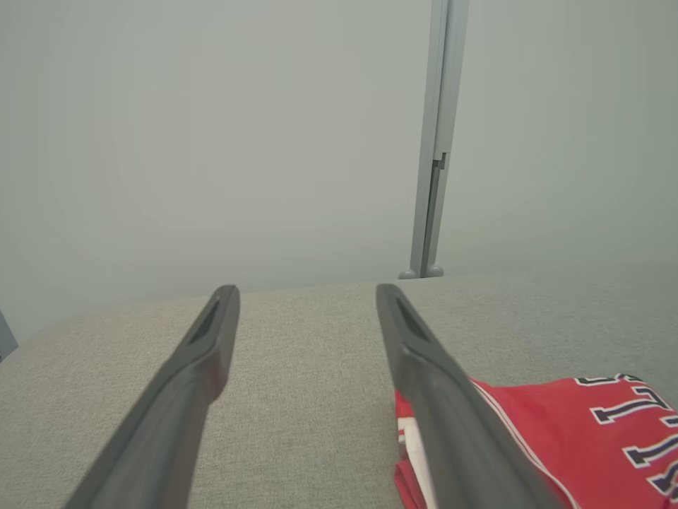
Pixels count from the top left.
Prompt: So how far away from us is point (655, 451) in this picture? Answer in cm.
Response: Roughly 21.1 cm.

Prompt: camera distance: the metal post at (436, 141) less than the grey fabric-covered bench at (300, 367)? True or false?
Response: False.

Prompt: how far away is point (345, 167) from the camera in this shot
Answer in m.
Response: Approximately 0.716 m.

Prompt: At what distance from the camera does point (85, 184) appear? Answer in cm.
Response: It's 63.2 cm away.

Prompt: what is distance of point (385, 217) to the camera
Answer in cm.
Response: 77.1 cm, roughly.

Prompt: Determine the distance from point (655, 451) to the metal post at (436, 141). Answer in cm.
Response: 63.9 cm

